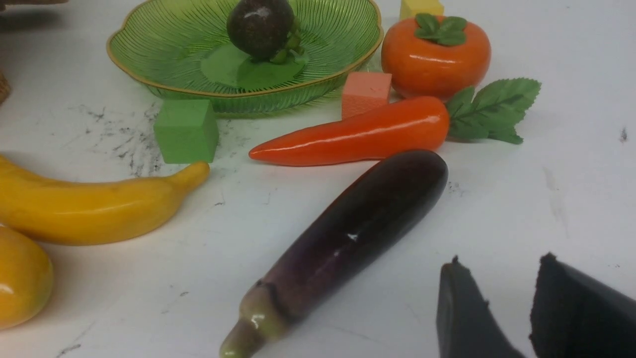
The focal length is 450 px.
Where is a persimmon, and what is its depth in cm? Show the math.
Position in the image: (436, 46)
Opposite edges: (381, 52), (489, 62)
Size in the image = √((489 - 381)² + (62 - 52)²) = 108 px
True size ≈ 8.5 cm
Distance from the camera = focal length · true size / size in the image = 450 · 8.5 / 108 = 35.4 cm
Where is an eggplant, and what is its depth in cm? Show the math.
Position in the image: (389, 199)
Opposite edges: (306, 229), (349, 278)
Size in the image = √((349 - 306)² + (278 - 229)²) = 65 px
True size ≈ 3.6 cm
Distance from the camera = focal length · true size / size in the image = 450 · 3.6 / 65 = 24.9 cm
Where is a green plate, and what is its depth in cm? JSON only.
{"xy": [171, 47], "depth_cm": 44.2}
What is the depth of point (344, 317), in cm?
24.3
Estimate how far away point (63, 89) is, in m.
0.418
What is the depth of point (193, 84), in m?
0.412
